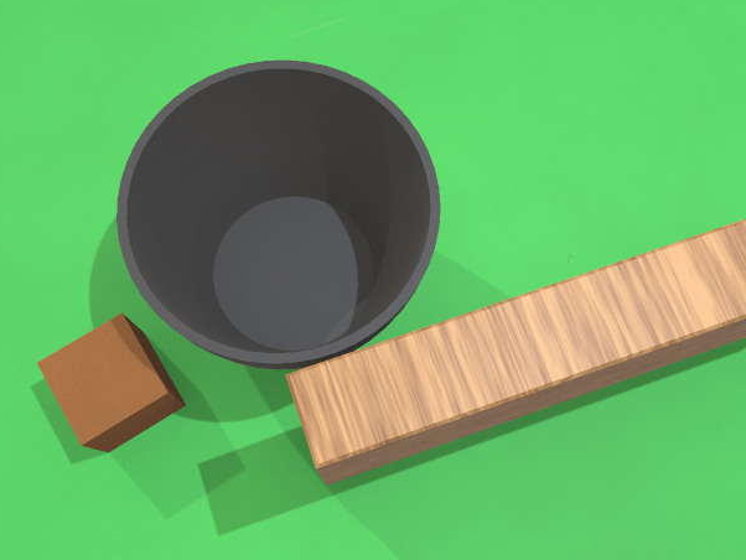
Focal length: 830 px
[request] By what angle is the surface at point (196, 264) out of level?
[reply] 73 degrees
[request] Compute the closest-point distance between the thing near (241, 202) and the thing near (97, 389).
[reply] 1.6 cm
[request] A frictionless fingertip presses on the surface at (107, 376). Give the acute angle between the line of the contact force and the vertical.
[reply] 0 degrees
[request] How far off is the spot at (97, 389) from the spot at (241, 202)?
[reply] 8.1 cm
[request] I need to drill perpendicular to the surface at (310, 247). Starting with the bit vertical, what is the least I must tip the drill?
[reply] 0 degrees
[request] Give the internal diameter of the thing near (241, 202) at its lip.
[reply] 8.2 cm
